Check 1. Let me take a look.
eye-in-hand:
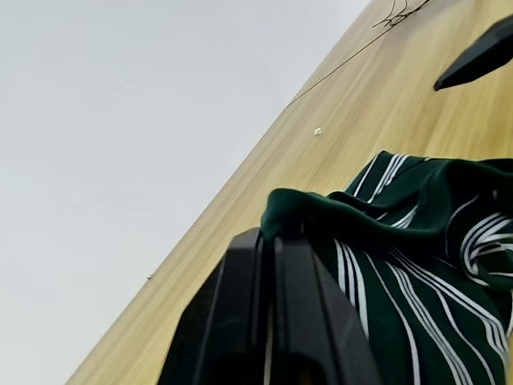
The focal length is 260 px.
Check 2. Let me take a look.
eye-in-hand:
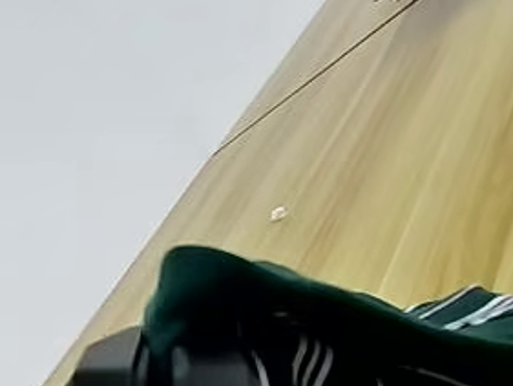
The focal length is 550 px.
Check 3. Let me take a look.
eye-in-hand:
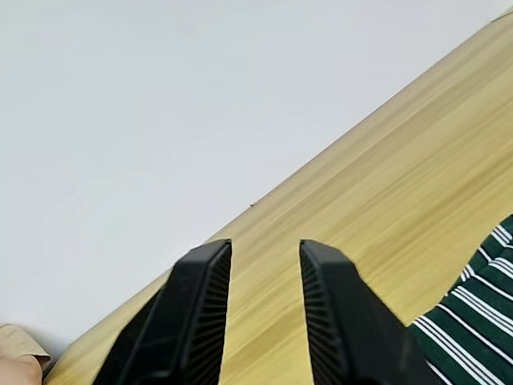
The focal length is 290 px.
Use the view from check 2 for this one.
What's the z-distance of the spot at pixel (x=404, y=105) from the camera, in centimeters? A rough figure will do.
58 cm
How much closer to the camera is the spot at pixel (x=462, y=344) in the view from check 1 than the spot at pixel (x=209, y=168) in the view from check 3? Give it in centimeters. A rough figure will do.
60 cm
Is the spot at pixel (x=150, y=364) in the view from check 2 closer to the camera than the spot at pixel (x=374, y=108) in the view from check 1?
Yes
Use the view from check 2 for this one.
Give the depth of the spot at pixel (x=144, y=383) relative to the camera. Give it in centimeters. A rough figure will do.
7 cm
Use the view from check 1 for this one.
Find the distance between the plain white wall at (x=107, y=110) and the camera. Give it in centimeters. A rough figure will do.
68 cm
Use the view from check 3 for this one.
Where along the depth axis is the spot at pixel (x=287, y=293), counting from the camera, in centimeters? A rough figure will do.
34 cm
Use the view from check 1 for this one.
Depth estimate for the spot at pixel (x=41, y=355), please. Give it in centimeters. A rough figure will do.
60 cm
